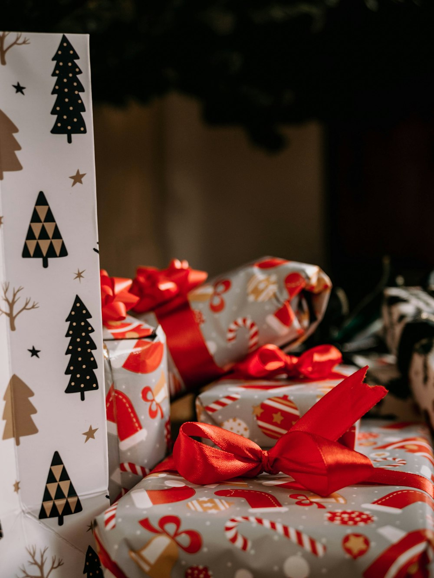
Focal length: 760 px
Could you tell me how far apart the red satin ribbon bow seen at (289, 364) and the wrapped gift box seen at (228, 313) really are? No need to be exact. Approx. 72mm.
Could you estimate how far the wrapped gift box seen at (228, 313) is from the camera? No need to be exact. Approx. 687mm.
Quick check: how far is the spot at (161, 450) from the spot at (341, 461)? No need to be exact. Approx. 154mm.
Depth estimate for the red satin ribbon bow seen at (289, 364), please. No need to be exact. Approx. 667mm.
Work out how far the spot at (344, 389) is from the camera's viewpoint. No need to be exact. Approx. 573mm.
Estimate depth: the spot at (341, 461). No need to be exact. Approx. 540mm.
